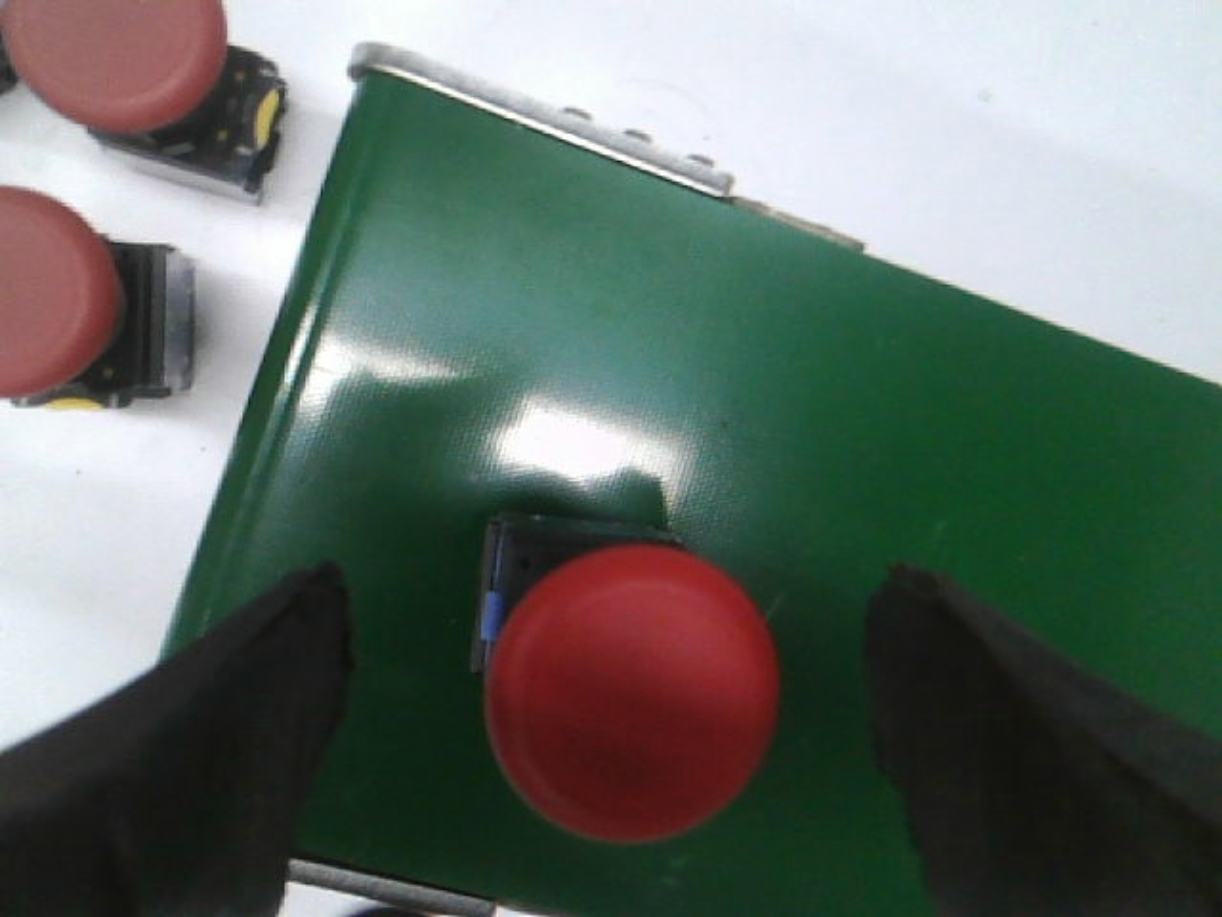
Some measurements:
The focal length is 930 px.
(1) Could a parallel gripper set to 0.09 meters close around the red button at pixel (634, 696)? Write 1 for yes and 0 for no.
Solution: 1
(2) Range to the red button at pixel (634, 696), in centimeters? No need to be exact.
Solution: 13 centimeters.
